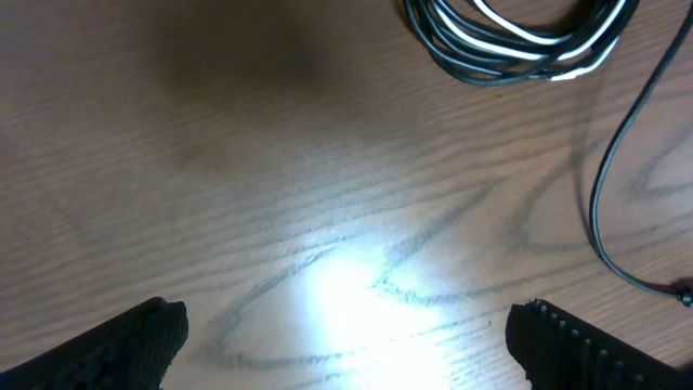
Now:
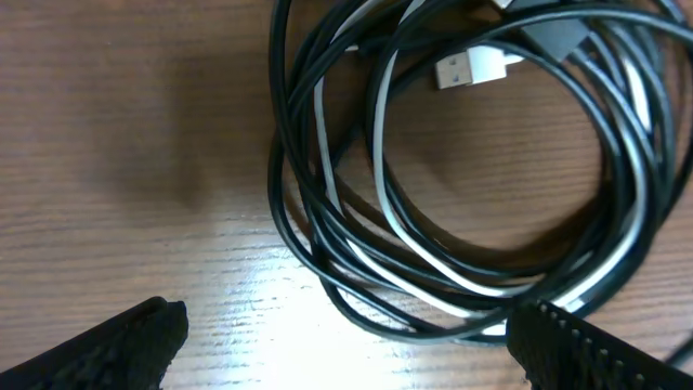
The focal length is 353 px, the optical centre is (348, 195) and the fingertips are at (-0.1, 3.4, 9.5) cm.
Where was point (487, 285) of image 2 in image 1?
[546, 37]
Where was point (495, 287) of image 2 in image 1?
[551, 38]
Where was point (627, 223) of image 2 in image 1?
out of view
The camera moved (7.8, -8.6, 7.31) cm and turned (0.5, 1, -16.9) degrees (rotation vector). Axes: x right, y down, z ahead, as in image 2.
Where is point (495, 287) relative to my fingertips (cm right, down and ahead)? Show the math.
Match in image 1: (551, 38)
Lens distortion: small
Corrected for the turn = (551, 38) rotated by (-0.5, -1, 16.9) degrees = (578, 107)
Shift in y = 107 - 287 = -180 px
Pixels from centre = 107 - 195 = -88 px
Depth = (focal length * move down - pixels from centre * move ahead) / shift = (353 * (-8.6) - (-88) * 7.31) / (-180) = (-3035.8 - (-643.28)) / (-180) = -2392.52 / (-180) = 13.3 cm
Right of the camera = (x - centre x) * depth / focal length = (495 - 348) * 13.3 / 353 = 5.5 cm
Down from the camera = (y - centre y) * depth / focal length = (287 - 195) * 13.3 / 353 = 3.5 cm
From the fingertips = (right, down, depth) - fingertips = (5.5, 3.5, 13.3) - (-0.1, 3.4, 9.5) = (5.6, 0.1, 3.8) cm
Between the fingers? no
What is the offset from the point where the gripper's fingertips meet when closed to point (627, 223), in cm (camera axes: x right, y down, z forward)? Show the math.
Match in image 1: out of view, so can't triangulate
Depth by eye ~ 13.9 cm
Right of the camera = (x - centre x) * depth / focal length = (627 - 348) * 13.9 / 353 = 11.0 cm
Down from the camera = (y - centre y) * depth / focal length = (223 - 195) * 13.9 / 353 = 1.1 cm
From the fingertips = (right, down, depth) - fingertips = (11.0, 1.1, 13.9) - (-0.1, 3.4, 9.5) = (11.1, -2.3, 4.4) cm
Between the fingers? no
